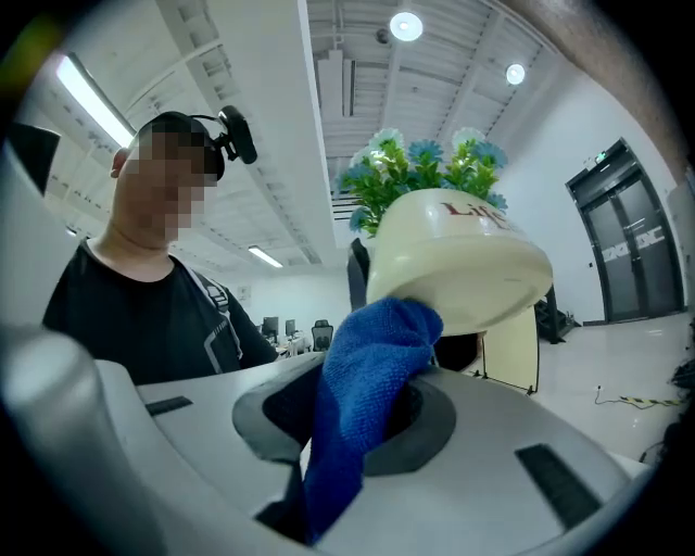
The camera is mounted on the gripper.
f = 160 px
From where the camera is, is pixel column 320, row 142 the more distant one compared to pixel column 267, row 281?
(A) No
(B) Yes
A
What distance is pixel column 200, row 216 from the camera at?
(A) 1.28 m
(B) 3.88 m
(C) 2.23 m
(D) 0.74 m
C
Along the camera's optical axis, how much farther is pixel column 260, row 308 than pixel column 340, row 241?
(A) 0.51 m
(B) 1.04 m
B
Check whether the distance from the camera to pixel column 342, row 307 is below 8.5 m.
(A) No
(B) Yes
B
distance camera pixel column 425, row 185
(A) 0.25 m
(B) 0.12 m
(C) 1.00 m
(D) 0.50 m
B
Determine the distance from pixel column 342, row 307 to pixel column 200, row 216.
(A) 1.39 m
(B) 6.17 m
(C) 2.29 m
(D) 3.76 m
D
